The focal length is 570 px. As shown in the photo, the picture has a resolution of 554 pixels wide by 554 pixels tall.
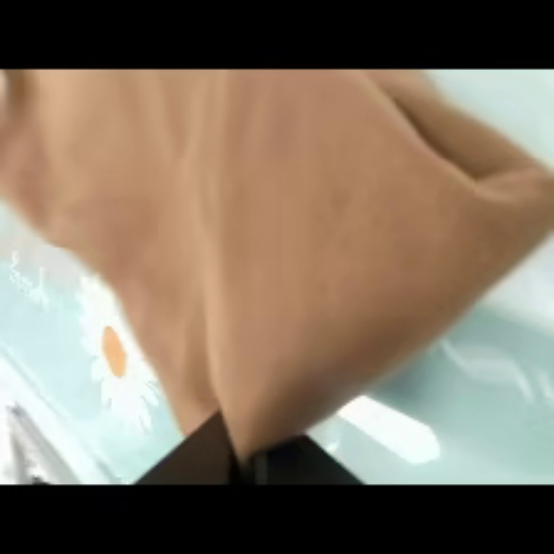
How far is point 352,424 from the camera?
0.230 metres

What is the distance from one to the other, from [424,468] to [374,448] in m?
0.023

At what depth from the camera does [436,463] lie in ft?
0.656

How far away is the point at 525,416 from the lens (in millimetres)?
168

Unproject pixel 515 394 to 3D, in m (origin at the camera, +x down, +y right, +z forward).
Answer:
(0.026, 0.081, 0.168)

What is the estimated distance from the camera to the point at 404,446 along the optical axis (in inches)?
8.28

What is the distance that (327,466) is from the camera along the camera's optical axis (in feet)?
0.463

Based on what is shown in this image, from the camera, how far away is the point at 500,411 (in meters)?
0.174

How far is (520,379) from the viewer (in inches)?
6.54

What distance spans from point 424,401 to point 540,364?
0.046m

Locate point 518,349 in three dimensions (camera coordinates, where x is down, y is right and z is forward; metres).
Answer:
(0.012, 0.080, 0.164)

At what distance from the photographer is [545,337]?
0.513 feet

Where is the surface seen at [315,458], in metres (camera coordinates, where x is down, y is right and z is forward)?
(0.039, 0.019, 0.145)

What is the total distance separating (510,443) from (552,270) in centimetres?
5.8

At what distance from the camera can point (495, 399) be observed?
174 mm
